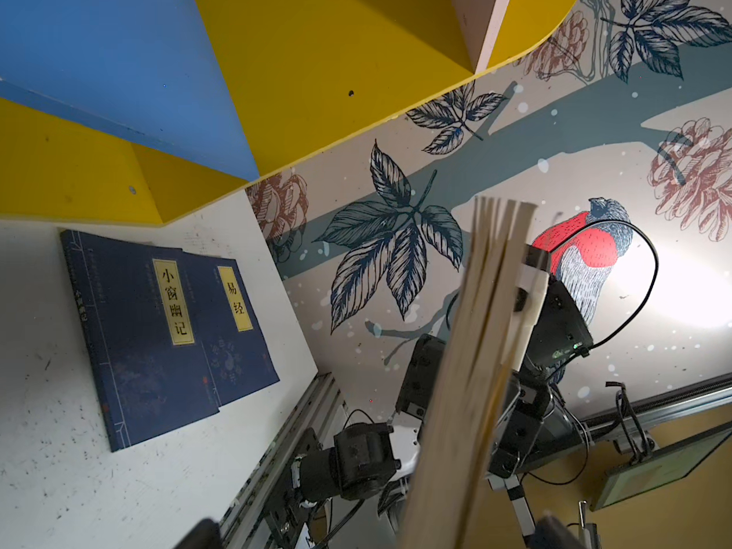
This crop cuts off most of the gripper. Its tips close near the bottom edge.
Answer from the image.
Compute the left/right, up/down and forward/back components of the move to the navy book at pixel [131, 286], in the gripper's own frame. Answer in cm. left by 23.6 cm; down by 6.7 cm; forward by 29.5 cm
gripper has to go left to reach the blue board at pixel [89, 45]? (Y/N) Y
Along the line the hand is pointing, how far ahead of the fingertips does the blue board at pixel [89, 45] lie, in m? 0.219 m
